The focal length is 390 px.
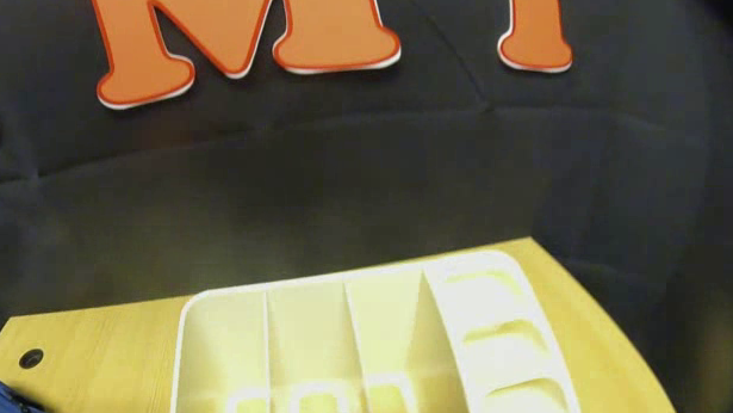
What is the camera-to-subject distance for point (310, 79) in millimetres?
420

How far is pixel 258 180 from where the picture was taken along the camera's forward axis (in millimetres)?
482

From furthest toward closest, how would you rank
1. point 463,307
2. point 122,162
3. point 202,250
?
point 202,250 → point 122,162 → point 463,307

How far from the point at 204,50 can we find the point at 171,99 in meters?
0.08

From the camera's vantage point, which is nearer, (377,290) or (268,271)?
(377,290)

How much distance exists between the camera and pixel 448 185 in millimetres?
565

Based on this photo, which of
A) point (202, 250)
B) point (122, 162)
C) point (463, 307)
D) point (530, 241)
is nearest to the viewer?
point (463, 307)

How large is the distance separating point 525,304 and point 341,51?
1.137 feet

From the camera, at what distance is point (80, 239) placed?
45.2 centimetres

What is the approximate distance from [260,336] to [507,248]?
1.645ft

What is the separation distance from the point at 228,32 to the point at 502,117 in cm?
37.4

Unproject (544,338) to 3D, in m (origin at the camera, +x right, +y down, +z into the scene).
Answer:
(0.167, 0.116, 0.294)

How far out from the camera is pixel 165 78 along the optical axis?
0.37m

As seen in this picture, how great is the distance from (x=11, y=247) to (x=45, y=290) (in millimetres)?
123

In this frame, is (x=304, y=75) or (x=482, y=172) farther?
(x=482, y=172)

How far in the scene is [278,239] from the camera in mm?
550

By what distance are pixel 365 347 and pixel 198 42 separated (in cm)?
42.6

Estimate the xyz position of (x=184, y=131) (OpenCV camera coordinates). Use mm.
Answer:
(-210, -108, 414)

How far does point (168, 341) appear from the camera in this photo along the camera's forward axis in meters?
0.48

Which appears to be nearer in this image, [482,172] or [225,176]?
[225,176]

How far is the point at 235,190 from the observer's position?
481 mm

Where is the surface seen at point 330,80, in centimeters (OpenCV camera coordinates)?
(-3.1, -16.6, 42.7)

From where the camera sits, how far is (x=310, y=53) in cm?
39.9
